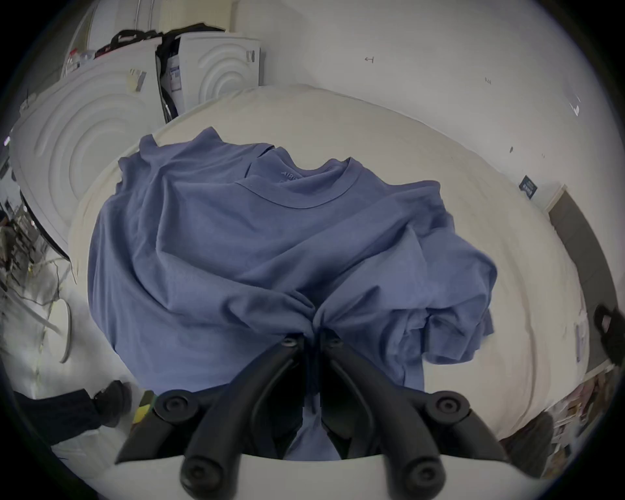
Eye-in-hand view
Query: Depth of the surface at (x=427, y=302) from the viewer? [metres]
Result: Around 0.147 m
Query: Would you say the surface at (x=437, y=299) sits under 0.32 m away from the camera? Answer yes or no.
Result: Yes
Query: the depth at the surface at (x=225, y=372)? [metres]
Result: Around 0.109 m
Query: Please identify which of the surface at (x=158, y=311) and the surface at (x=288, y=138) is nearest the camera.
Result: The surface at (x=158, y=311)
